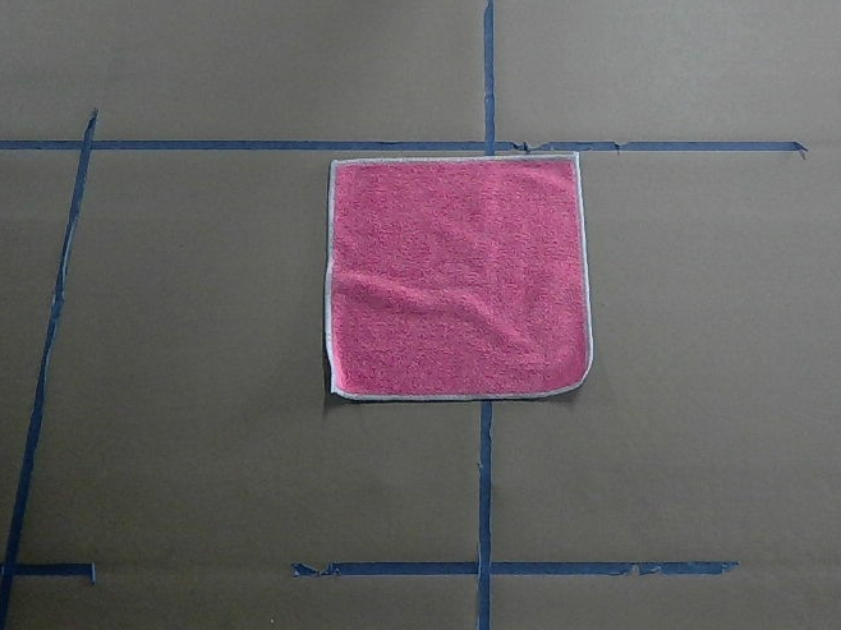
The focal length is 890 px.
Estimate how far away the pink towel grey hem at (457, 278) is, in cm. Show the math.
True size ≈ 24.7 cm
Edges: (326, 280), (588, 275)
Size in pixels = √((588 - 326)² + (280 - 275)²) = 262 px
Depth = focal length × true size / size in pixels = 890 × 24.7 / 262 = 83.9 cm
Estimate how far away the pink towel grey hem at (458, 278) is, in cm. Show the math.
True size ≈ 24.0 cm
Edges: (455, 156), (460, 399)
Size in pixels = √((460 - 455)² + (399 - 156)²) = 243 px
Depth = focal length × true size / size in pixels = 890 × 24.0 / 243 = 87.9 cm
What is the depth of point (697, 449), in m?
0.79
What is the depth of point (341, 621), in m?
0.74
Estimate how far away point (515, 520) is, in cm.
76.9
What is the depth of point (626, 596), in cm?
75.1
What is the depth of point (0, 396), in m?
0.80
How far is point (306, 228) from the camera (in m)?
0.86
